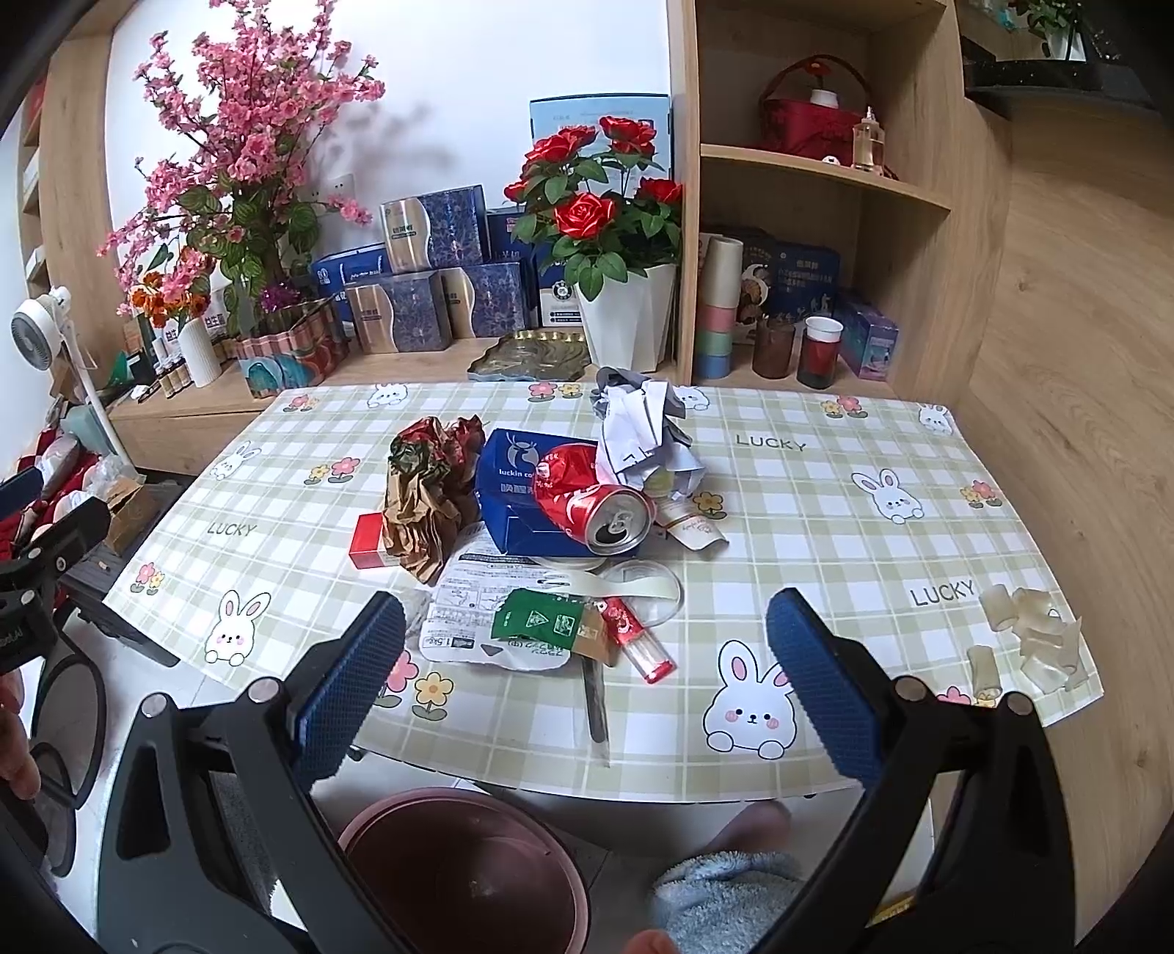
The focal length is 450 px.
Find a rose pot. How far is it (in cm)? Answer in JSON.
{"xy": [624, 323], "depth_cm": 67.0}
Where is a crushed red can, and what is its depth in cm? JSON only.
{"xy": [591, 503], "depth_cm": 31.2}
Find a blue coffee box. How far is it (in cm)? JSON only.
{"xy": [514, 500], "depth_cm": 35.7}
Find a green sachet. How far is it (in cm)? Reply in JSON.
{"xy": [540, 624], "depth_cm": 29.0}
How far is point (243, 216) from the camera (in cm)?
68.0
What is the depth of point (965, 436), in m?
0.573
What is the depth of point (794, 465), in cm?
50.0
